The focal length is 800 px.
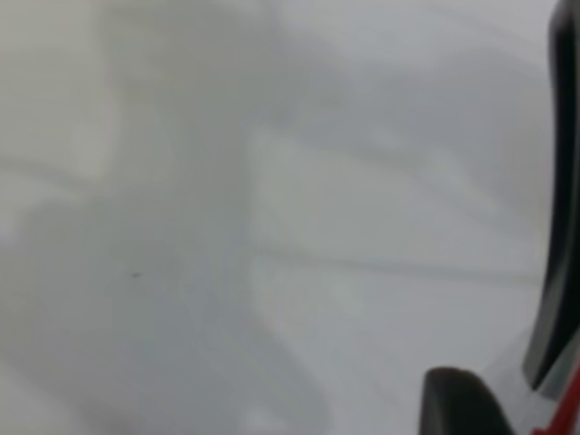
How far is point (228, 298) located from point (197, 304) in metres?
0.013

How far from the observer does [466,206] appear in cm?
39.3

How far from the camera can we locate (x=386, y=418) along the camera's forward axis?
32.0 cm

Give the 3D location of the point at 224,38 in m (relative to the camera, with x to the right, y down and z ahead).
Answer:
(-0.030, -0.081, 0.365)

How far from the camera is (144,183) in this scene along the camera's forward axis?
31.1 cm

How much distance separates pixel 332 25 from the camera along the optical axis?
40.3cm

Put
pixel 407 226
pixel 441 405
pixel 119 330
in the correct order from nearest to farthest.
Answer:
1. pixel 441 405
2. pixel 119 330
3. pixel 407 226

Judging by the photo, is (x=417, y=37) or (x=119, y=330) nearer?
(x=119, y=330)

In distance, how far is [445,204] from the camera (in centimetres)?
38.7

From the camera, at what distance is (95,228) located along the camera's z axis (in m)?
0.293

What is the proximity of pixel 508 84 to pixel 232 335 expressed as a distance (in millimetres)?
229

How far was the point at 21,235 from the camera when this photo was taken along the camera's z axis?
0.278 metres

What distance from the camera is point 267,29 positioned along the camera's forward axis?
38.0 cm

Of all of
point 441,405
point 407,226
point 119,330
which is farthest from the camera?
point 407,226

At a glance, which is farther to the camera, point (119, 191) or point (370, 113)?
point (370, 113)

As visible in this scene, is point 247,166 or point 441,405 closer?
point 441,405

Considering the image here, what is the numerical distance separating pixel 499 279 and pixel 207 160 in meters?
0.151

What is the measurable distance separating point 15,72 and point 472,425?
25.1cm

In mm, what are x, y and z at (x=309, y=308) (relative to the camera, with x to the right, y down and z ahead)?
(8, 37, 325)

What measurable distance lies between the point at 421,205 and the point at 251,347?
12.0 cm

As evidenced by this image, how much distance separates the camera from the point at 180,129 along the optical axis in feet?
1.087

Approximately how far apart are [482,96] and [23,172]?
0.247 metres

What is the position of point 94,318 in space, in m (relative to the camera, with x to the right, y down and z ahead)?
(-0.068, 0.035, 0.277)
